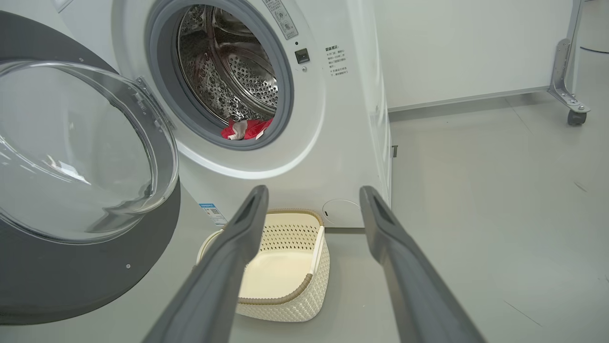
(1) Of point (409, 53) and point (405, 198), which sits deeper in the scene?
Solution: Probably point (409, 53).
(2) ok so point (314, 282) and the blue sticker at (211, 212), which one is further away from the camera in this shot
Solution: The blue sticker at (211, 212) is farther.
(3) I want to know how far point (471, 287) is from the camera. A rough figure will do.
Solution: The camera is 46 cm from point (471, 287).
